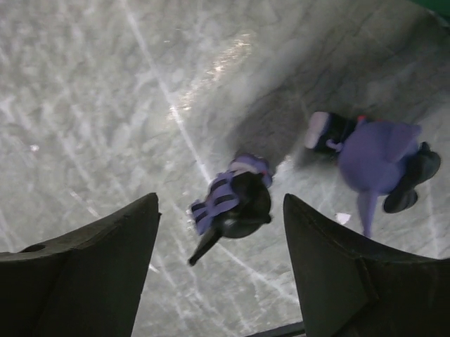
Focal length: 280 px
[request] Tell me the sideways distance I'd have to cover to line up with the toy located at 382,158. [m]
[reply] 0.068 right
